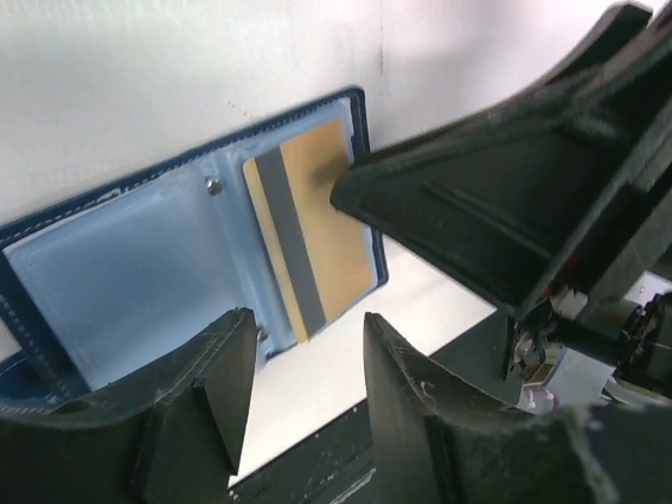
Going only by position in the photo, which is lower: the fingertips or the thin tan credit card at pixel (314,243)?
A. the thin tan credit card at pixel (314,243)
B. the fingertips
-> B. the fingertips
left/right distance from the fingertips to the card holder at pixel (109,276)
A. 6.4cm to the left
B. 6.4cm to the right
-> A. 6.4cm to the left
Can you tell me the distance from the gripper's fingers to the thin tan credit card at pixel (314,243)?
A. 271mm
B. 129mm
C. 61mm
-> C. 61mm
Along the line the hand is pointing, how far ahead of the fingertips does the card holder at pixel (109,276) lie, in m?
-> 0.009m
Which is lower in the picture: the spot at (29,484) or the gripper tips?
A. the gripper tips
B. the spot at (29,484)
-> B. the spot at (29,484)
